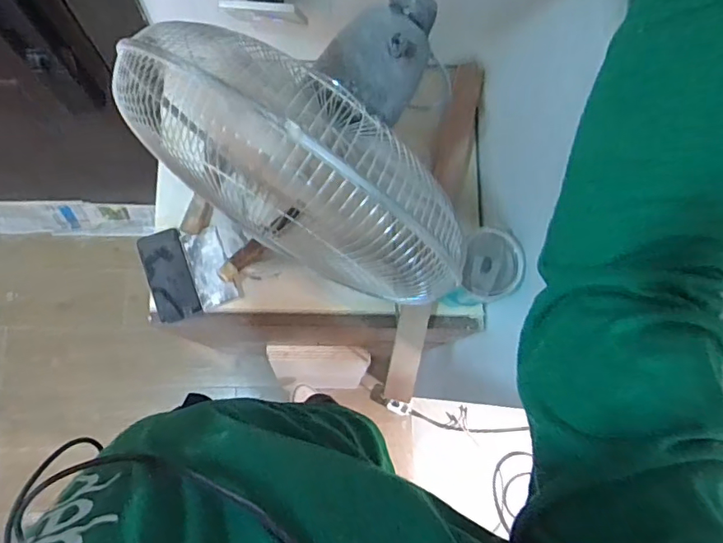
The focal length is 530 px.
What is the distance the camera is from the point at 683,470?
0.27m

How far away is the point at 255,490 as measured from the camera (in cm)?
33.1

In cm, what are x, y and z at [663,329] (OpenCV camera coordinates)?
(16.6, 3.2, 30.0)

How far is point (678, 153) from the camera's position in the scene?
30.6 cm

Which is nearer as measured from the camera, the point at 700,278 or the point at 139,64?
the point at 700,278

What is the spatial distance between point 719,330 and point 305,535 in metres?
0.26

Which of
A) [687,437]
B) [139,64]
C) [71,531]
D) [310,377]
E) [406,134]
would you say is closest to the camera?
[687,437]

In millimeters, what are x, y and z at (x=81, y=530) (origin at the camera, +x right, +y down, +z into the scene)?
(-166, 153, 301)

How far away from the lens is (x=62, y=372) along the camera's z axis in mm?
1867

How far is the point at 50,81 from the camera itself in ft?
3.12

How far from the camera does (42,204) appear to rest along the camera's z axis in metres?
1.82

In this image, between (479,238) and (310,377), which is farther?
(310,377)

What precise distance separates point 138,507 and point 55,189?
64.42 inches

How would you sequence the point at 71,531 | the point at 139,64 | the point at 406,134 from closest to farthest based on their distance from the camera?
the point at 71,531 → the point at 139,64 → the point at 406,134

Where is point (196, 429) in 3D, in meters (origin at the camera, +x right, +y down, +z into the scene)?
(-0.138, 0.132, 0.431)

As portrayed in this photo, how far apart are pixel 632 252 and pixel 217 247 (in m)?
0.73

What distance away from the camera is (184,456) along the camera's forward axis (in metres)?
0.39

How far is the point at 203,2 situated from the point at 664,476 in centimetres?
90.3

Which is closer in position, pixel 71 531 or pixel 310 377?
pixel 71 531

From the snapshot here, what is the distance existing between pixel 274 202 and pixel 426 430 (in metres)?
1.48

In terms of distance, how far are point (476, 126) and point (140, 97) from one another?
677mm

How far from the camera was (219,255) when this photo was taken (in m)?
0.92

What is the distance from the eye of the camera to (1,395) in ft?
5.98
